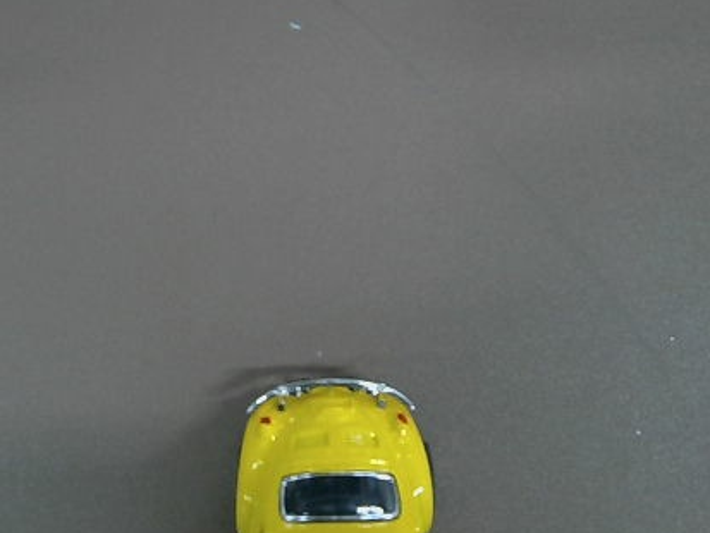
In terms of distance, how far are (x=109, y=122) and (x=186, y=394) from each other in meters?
0.074

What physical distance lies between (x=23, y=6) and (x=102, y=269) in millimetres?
73

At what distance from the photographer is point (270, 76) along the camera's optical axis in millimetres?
208

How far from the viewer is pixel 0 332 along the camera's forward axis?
201mm

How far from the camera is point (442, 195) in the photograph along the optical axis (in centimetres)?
21.1

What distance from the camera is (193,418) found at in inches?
8.04

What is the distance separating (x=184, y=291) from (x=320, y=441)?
5.4 centimetres

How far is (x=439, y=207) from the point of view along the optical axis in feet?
0.692

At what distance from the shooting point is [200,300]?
205mm

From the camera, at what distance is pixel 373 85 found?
0.210 metres

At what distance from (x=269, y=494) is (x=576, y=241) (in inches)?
4.05

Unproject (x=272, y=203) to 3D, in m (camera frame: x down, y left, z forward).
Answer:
(-0.017, 0.022, 0.207)

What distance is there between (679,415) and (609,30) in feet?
0.340

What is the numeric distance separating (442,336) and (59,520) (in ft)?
0.360

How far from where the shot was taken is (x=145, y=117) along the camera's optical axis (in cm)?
20.5

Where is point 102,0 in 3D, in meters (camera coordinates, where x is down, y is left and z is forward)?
(-0.071, 0.067, 0.205)

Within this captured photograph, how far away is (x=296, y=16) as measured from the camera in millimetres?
209

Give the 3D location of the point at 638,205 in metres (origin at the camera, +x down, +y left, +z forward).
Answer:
(-0.016, -0.075, 0.215)
